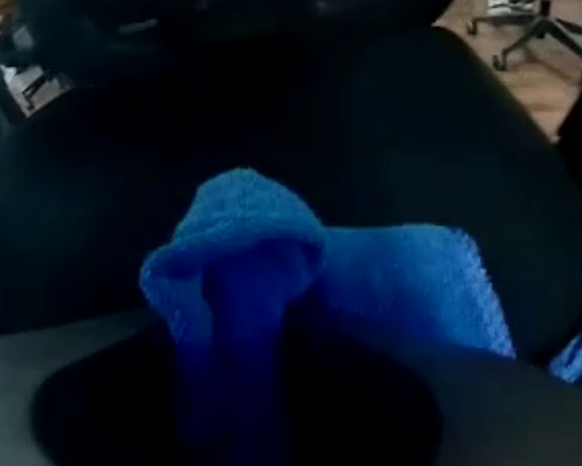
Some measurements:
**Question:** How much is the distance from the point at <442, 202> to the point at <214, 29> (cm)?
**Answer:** 27.0 cm

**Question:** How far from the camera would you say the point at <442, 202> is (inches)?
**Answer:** 6.4 in

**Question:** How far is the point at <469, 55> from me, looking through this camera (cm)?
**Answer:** 23.9 cm

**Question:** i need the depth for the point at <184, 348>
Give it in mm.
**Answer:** 84 mm

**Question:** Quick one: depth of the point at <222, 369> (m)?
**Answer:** 0.091 m

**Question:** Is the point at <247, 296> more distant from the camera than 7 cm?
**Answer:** Yes

